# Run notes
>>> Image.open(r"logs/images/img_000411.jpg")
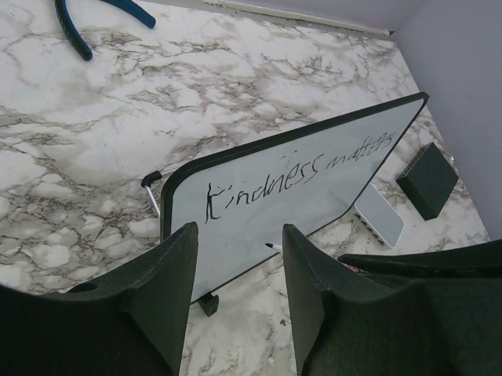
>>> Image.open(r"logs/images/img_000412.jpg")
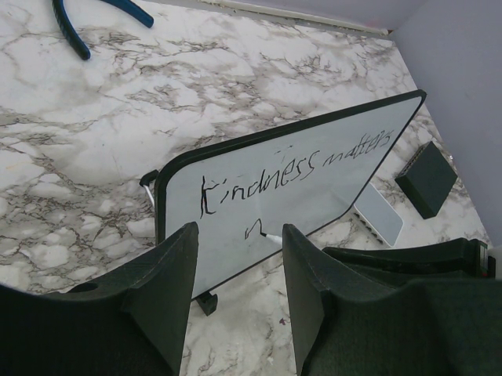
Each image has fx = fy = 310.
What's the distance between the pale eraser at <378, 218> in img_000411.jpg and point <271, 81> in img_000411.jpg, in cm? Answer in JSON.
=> {"answer_cm": 29.2}
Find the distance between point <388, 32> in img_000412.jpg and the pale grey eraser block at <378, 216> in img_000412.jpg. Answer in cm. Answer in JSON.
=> {"answer_cm": 59.4}
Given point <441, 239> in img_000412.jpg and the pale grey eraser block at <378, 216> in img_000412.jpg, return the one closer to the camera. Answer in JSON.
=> {"answer": "pale grey eraser block at <378, 216> in img_000412.jpg"}
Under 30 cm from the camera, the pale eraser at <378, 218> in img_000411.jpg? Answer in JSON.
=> {"answer": false}
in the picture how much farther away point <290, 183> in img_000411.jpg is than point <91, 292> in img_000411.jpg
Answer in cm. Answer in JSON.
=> {"answer_cm": 19.7}
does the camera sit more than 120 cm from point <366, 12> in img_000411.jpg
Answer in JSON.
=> {"answer": false}
